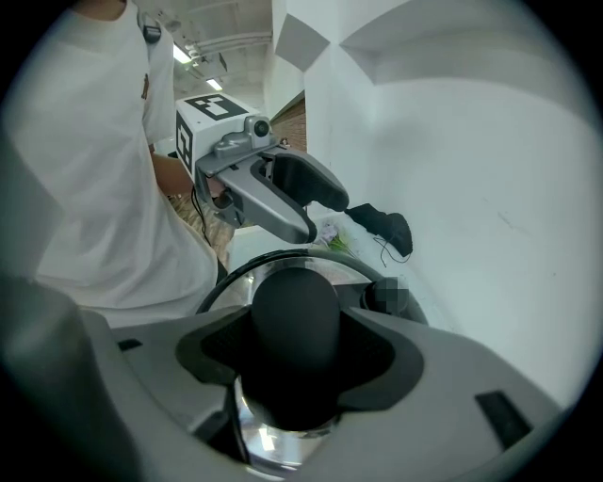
Which object, point (388, 317) or point (199, 146), has more distance to the camera? Answer: point (199, 146)
Let me check the distance from point (314, 183) to point (311, 160). (Unit: m) Answer: 0.028 m
Which is farther from the spot the photo was taken from, point (296, 257) or point (421, 193)? Answer: point (421, 193)
how far is point (388, 317) from point (296, 257) in real life
(Unit: m) Answer: 0.117 m
Camera distance of point (311, 160) (m)? Answer: 0.146 m
depth check: point (314, 183) vs point (302, 146), which is farther Answer: point (302, 146)
